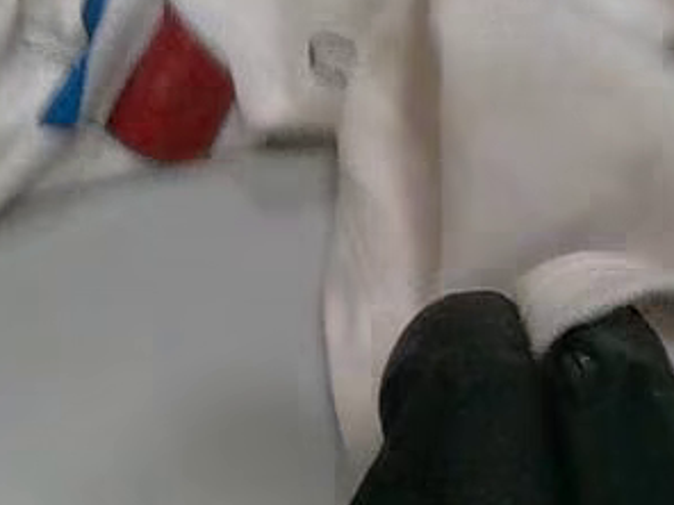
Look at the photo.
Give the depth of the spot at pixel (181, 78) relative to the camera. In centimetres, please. It's roughly 19.1 centimetres from the lens.
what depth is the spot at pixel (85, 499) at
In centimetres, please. It's 16.5 centimetres away.
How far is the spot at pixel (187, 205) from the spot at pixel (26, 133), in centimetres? Looks like 4.1 centimetres.
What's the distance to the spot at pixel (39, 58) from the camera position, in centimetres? The spot at pixel (39, 58) sits about 20.8 centimetres away.
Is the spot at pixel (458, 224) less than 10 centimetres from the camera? No.
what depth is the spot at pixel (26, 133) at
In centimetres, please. Close to 20.1 centimetres.
